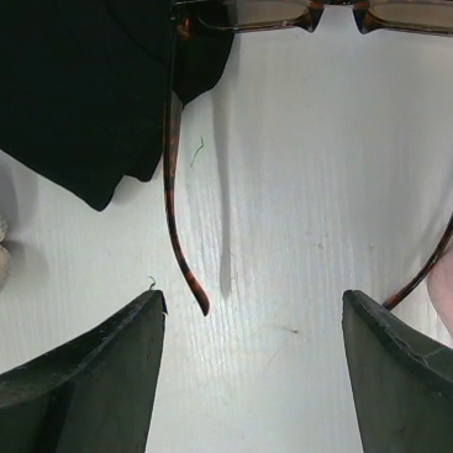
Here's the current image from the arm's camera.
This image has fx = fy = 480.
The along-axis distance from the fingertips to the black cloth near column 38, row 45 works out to 16 cm.
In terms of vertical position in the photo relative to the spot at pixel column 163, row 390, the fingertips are further up.
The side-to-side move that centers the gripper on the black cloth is 11 cm to the left.
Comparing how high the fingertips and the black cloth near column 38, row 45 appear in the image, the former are lower.
